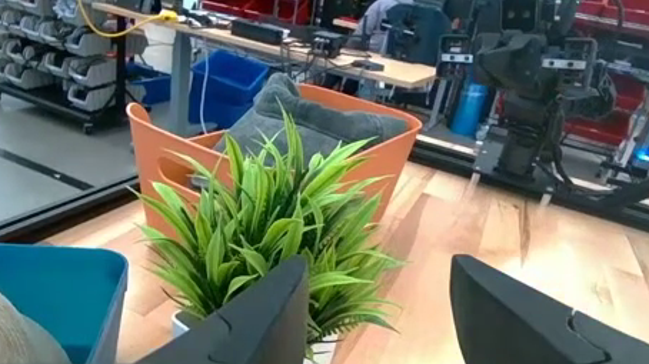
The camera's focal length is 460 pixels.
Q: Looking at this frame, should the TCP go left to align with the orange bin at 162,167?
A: yes
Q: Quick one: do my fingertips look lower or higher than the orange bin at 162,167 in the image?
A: lower
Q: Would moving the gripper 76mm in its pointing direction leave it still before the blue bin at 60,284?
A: yes
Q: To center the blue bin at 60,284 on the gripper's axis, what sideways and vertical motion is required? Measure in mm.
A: 182mm left; 91mm down
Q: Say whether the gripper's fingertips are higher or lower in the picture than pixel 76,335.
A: higher
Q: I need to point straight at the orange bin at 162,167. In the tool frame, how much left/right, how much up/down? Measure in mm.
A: 144mm left; 40mm down
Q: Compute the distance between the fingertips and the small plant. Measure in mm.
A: 105mm
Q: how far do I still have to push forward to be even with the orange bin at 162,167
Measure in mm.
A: 236mm
